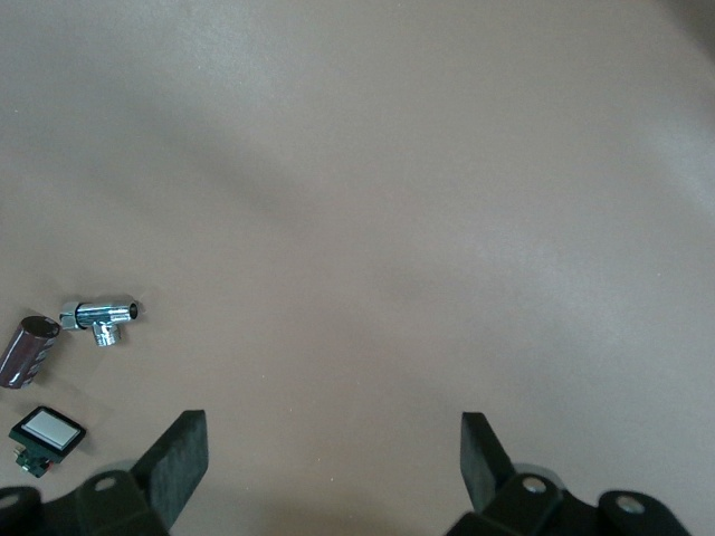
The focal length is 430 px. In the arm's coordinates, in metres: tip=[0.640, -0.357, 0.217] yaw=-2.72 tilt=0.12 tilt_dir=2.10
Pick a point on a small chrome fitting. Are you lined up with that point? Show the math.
Small chrome fitting: at (101, 321)
Where the gripper would land: (346, 292)
Gap right in the image ≈ -0.210 m
Gap up in the image ≈ -0.018 m
Image right, in the arm's axes = (cos(yaw), sin(yaw)) = (cos(-2.72), sin(-2.72)) = (-0.912, -0.409)
Image up, in the arm's axes = (-sin(yaw), cos(yaw)) = (0.409, -0.912)
Move = gap right × image right + gap up × image up = -0.210 × (-0.912, -0.409) + (-0.018) × (0.409, -0.912) = (0.184, 0.102) m
Goal = tip + move = (0.640, -0.357) + (0.184, 0.102) = (0.824, -0.255) m
Distance to move = √(0.184² + 0.102²) = 0.210 m
Lined up (within 0.02 m)? 0.210 ≥ 0.02, so no
